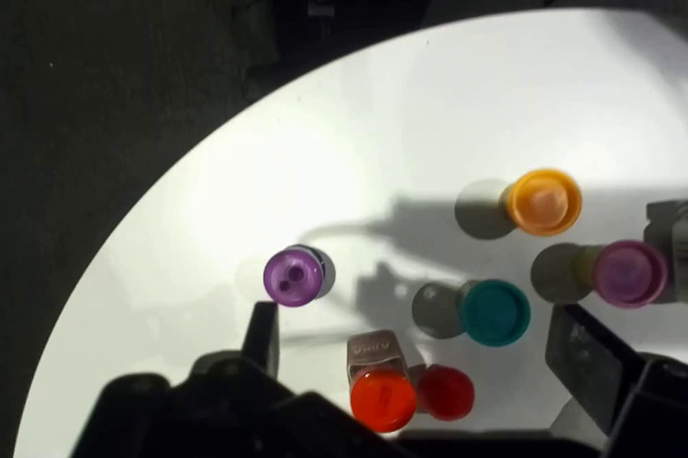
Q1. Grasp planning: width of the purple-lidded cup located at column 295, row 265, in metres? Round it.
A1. 0.05 metres

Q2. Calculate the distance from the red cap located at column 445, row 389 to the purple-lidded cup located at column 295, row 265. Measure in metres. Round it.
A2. 0.16 metres

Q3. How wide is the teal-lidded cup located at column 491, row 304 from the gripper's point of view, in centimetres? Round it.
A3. 5 centimetres

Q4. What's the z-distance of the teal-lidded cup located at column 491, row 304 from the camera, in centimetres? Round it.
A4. 38 centimetres

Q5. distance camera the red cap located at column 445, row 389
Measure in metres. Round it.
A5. 0.40 metres

